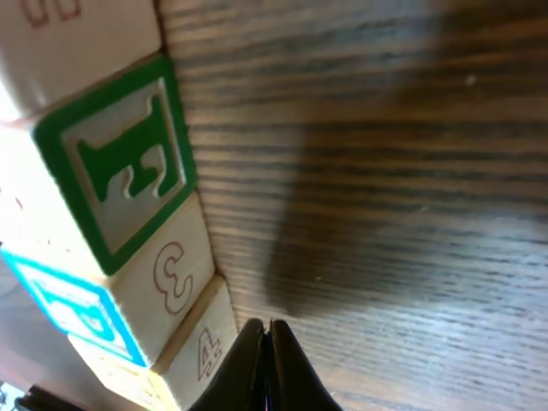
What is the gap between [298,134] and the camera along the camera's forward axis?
0.214ft

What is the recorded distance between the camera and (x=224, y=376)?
0.06 meters

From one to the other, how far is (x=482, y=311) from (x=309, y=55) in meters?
0.06

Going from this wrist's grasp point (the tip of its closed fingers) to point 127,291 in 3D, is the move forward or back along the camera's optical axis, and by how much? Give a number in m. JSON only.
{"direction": "back", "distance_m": 0.027}

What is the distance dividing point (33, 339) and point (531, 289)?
27.8 cm

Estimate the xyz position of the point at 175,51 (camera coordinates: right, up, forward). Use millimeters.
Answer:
(-17, 27, 64)

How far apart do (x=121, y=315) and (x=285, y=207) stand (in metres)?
0.04

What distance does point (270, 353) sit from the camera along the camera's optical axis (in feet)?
0.27

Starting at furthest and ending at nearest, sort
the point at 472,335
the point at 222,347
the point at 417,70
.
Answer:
the point at 222,347
the point at 472,335
the point at 417,70

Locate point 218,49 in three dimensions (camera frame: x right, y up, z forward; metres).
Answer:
(-0.009, 0.026, 0.061)

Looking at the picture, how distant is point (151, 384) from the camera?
87 millimetres

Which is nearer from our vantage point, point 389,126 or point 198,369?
point 389,126

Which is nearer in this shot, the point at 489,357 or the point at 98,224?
the point at 98,224

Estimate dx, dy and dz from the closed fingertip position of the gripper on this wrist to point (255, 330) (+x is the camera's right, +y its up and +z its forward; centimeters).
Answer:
(-0.2, 0.6, -1.1)

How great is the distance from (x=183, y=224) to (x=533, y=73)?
0.216 ft

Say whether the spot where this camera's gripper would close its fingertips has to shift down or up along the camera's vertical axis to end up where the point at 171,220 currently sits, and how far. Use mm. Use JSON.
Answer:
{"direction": "up", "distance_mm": 31}

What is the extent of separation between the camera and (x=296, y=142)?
0.07m

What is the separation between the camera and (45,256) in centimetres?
6.4

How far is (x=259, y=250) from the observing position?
0.293ft

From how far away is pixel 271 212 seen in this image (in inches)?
3.14

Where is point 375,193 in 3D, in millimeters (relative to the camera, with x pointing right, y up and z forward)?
(18, 2, 67)

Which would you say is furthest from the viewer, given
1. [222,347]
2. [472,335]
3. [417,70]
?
[222,347]

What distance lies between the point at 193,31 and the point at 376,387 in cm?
10.2

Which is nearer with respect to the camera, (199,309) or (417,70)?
(417,70)

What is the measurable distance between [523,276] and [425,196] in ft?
0.07

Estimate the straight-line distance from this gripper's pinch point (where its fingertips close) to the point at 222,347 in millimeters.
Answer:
20

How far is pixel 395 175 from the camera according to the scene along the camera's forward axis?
63 mm
